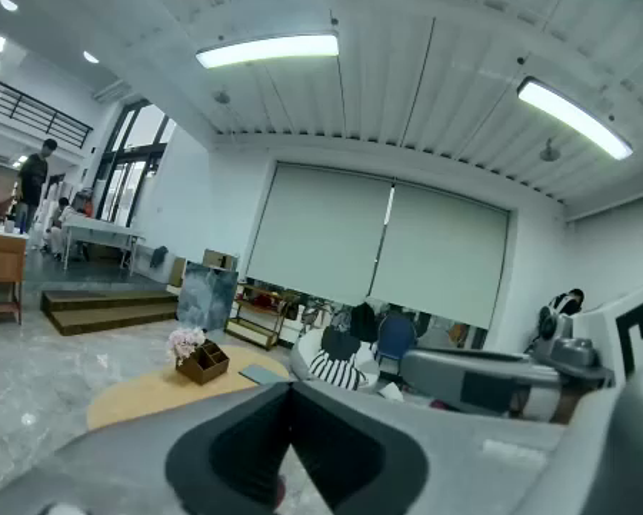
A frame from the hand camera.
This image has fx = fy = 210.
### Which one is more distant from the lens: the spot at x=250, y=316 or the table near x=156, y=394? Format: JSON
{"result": "spot at x=250, y=316"}

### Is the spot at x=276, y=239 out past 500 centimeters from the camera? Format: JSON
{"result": false}

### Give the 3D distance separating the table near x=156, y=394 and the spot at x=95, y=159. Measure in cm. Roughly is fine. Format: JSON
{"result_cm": 698}

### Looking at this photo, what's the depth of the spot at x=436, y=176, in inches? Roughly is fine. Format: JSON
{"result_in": 97}

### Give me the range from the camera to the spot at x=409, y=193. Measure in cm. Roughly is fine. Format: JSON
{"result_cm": 272}

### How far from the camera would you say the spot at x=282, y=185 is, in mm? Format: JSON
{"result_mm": 2939}

